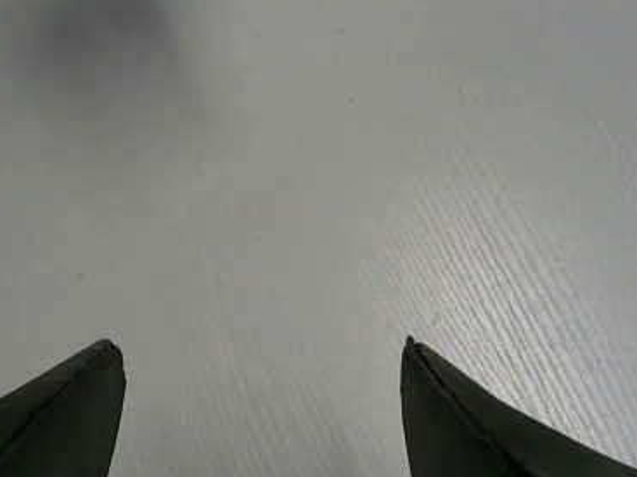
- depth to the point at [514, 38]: 33.7cm
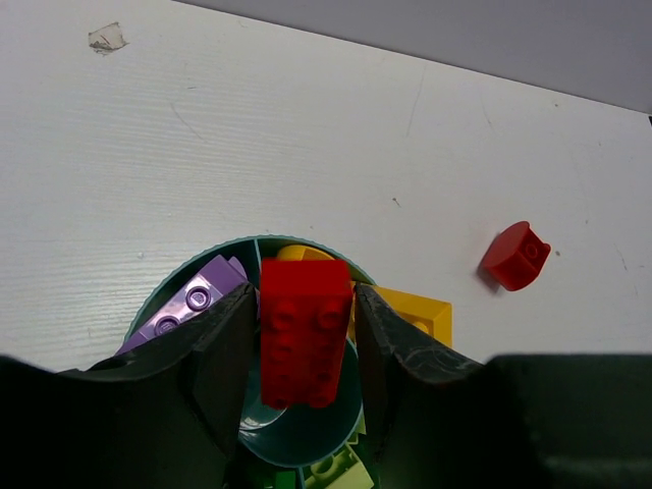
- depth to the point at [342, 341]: 14.4cm
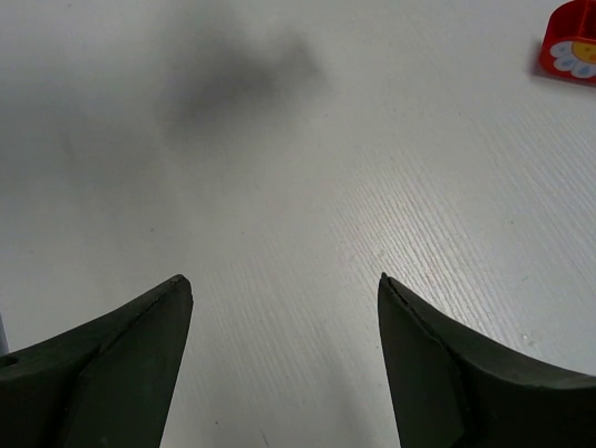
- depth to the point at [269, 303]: 30.0cm
